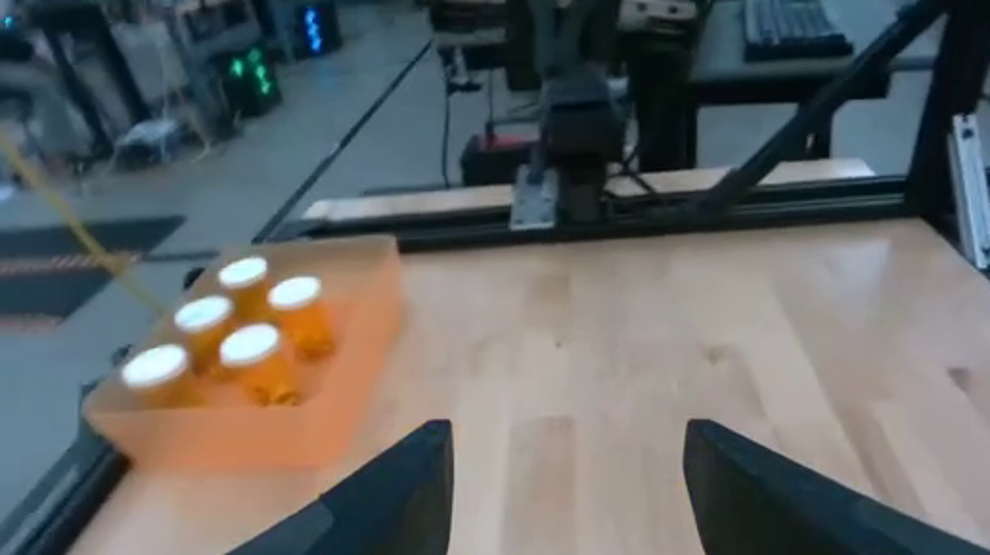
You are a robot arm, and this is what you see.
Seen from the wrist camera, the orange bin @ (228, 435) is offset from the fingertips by 21 centimeters to the left.
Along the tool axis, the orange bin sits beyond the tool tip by 29 centimeters.
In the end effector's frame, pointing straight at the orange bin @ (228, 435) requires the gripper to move down.
